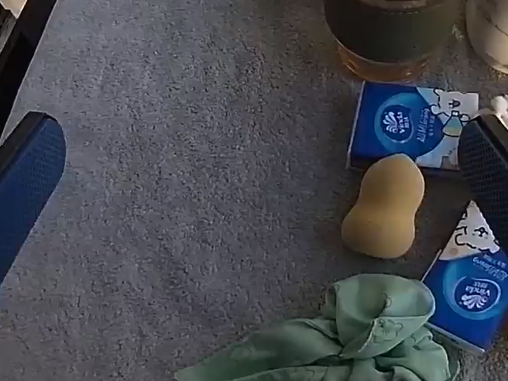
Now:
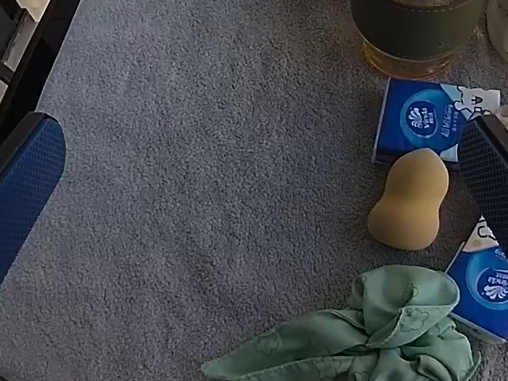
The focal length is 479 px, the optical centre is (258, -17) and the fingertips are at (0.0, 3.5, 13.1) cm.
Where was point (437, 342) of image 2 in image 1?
[412, 353]
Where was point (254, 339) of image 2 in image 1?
[227, 347]
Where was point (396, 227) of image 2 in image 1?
[371, 235]
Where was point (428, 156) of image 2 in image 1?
[403, 162]
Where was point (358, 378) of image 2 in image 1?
out of view
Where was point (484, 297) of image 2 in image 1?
[461, 307]
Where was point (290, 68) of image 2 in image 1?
[263, 71]
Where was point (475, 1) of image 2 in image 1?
[452, 2]
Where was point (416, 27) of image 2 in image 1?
[390, 29]
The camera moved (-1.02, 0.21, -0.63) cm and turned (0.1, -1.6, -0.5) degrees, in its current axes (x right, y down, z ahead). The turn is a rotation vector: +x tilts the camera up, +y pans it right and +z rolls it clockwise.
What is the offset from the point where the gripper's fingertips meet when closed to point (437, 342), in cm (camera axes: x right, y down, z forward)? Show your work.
Match in image 1: (412, 353)
Lens distortion: too large to triangulate
Depth ≈ 16.6 cm
Right of the camera ≈ 8.4 cm
Down from the camera ≈ 16.9 cm
From the fingertips = (right, down, depth) - fingertips = (8.4, 16.9, 16.6) - (0.0, 3.5, 13.1) = (8.4, 13.4, 3.5) cm
Between the fingers? no
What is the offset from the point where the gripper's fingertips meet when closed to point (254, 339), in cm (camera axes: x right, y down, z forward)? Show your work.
Match in image 1: (227, 347)
Lens distortion: too large to triangulate
Depth ≈ 20.6 cm
Right of the camera ≈ -0.2 cm
Down from the camera ≈ 19.2 cm
From the fingertips = (right, down, depth) - fingertips = (-0.2, 19.2, 20.6) - (0.0, 3.5, 13.1) = (-0.2, 15.7, 7.5) cm
Between the fingers? no
